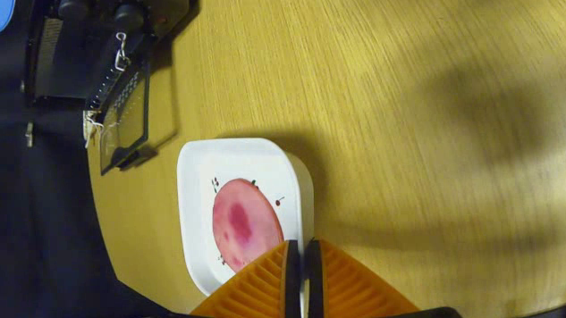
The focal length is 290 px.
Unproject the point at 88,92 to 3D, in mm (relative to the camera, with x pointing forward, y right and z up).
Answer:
(444, -376, 126)

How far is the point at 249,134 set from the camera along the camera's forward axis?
0.793ft

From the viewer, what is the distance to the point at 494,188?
125 millimetres

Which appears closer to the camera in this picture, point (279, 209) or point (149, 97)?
point (279, 209)

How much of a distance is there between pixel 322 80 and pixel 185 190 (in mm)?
163

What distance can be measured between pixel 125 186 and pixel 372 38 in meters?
0.49

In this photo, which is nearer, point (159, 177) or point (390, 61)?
point (390, 61)

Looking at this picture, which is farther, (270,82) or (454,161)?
(270,82)

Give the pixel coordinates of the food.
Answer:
(245, 223)

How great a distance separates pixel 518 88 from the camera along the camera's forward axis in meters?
0.11

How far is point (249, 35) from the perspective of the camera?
0.24 m

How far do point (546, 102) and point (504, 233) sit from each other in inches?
3.35

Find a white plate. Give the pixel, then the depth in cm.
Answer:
[202,168], 25.0 cm

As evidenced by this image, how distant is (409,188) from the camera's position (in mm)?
156

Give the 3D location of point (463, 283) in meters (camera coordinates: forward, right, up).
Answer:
(0.132, 0.104, -0.092)

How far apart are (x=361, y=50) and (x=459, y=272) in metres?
0.17

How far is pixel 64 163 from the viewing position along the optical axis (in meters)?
0.76

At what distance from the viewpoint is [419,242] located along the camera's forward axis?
15.2 cm

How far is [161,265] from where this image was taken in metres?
0.40

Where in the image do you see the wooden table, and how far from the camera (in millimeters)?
(443, 16), 132 millimeters
